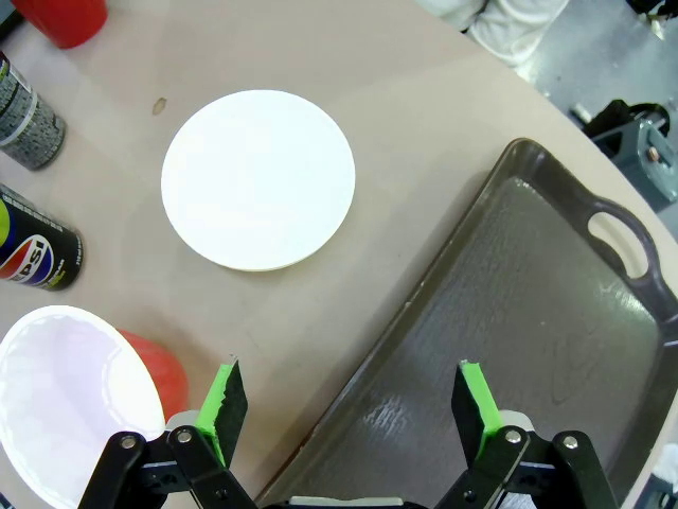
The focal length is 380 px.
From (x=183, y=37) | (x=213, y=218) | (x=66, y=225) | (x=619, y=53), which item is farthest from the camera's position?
(x=619, y=53)

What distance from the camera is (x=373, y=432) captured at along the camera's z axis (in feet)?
0.773

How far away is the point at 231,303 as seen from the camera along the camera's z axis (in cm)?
24.4

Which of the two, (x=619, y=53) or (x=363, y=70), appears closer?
(x=363, y=70)

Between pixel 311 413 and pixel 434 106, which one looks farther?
pixel 434 106

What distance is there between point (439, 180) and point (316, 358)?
15.7cm

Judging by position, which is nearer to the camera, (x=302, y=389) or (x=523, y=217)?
(x=302, y=389)

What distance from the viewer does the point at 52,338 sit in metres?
0.144

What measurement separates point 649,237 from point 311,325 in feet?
0.975

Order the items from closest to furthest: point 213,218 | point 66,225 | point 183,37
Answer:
point 213,218 < point 66,225 < point 183,37

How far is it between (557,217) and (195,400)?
1.008 feet

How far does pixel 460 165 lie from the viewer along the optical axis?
0.929 ft

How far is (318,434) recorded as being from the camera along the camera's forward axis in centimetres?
21.1

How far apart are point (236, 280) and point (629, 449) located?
37.0cm

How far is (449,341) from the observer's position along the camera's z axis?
0.252 m

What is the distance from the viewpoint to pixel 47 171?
24.1cm

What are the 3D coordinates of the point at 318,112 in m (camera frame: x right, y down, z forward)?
(-0.013, -0.090, 0.219)

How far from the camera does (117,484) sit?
69mm

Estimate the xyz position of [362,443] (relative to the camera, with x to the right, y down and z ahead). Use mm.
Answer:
(15, 119, 234)

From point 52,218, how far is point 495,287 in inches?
12.19

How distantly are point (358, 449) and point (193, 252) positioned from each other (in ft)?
0.562

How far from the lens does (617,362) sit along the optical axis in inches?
10.39

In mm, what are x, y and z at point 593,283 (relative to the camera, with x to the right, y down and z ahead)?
(213, 18, 273)
